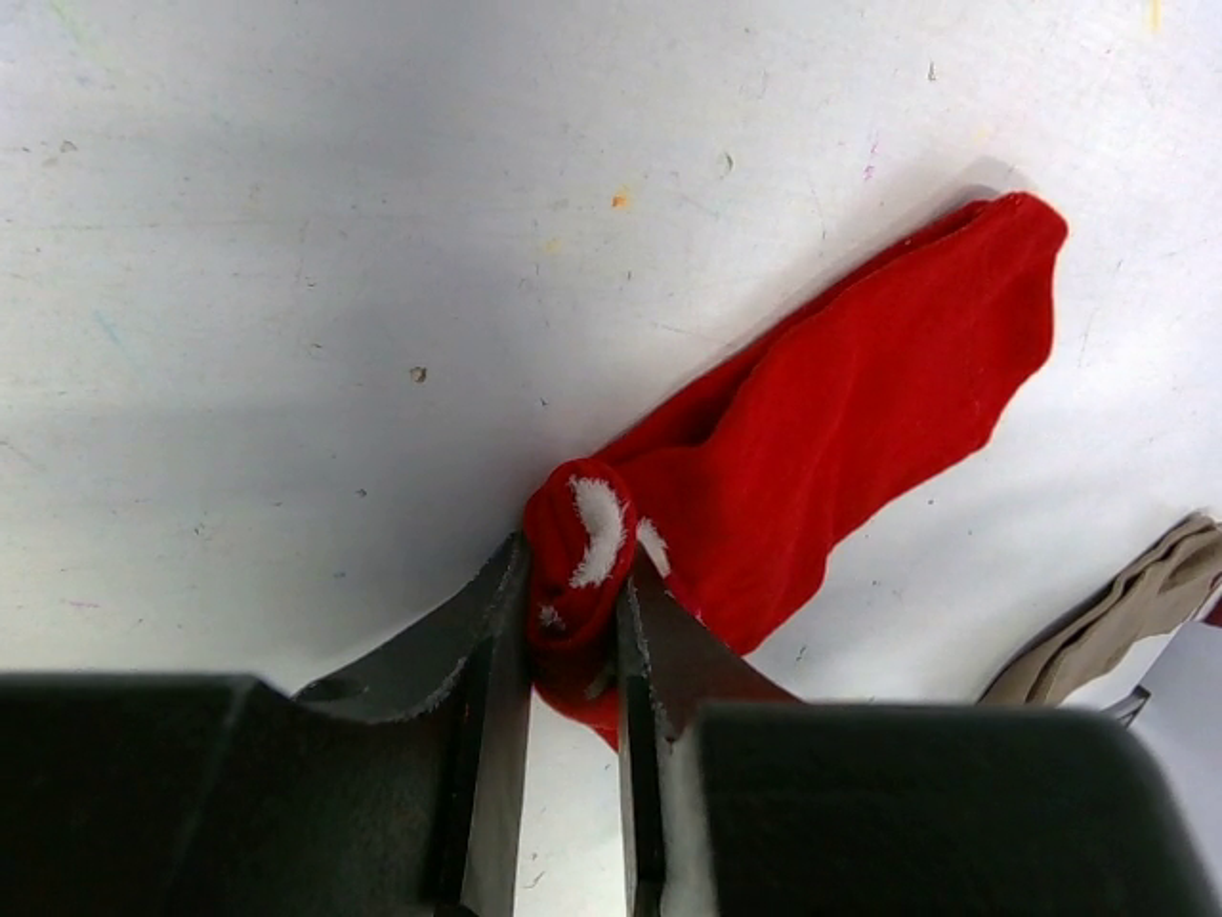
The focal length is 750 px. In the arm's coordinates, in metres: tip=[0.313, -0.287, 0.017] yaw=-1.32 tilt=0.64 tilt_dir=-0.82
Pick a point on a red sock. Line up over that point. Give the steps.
Red sock: at (888, 377)
Going straight down, the gripper lands at: (557, 529)
Error right in the image ≈ 0.084 m
Error up in the image ≈ 0.018 m
Image right, in the arm's axes = (cos(yaw), sin(yaw)) = (cos(-1.32), sin(-1.32)) = (0.248, -0.969)
Image up, in the arm's axes = (-sin(yaw), cos(yaw)) = (0.969, 0.248)
Move = error right × image right + error up × image up = 0.084 × (0.248, -0.969) + 0.018 × (0.969, 0.248) = (0.038, -0.077) m
New position = tip + move = (0.313, -0.287) + (0.038, -0.077) = (0.351, -0.364) m
Distance to move = √(0.038² + (-0.077)²) = 0.086 m
Lined up already (within 0.02 m)? 0.086 ≥ 0.02, so no
